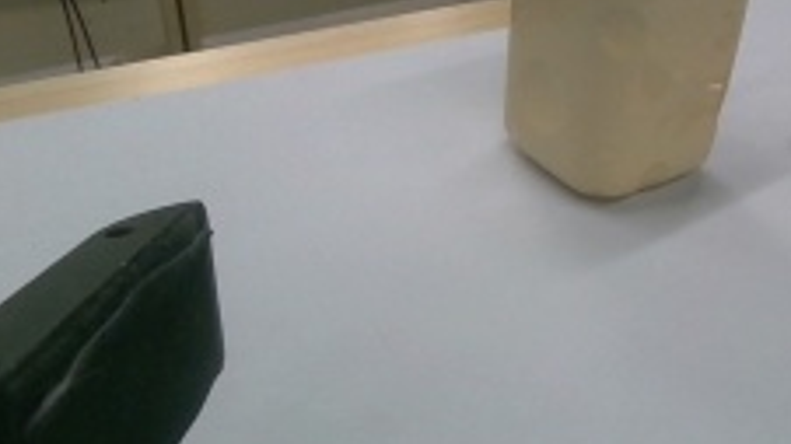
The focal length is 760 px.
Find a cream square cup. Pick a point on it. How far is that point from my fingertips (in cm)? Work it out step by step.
Where the fingertips would meet: at (555, 233), depth: about 11.4 cm
Cream square cup: at (628, 26), depth: about 28.8 cm
Ahead = object depth - fingertip depth = 28.8 - 11.4 = 17.4 cm
Right of the fingertips: about 4.2 cm
Down from the fingertips: about -6.7 cm
Total distance = sqrt(ahead^2 + right^2 + down^2) = sqrt(17.4^2 + 4.2^2 + (-6.7)^2) = 19.1 cm
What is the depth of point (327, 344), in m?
0.259
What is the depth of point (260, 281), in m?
0.284
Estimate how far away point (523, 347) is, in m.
0.263
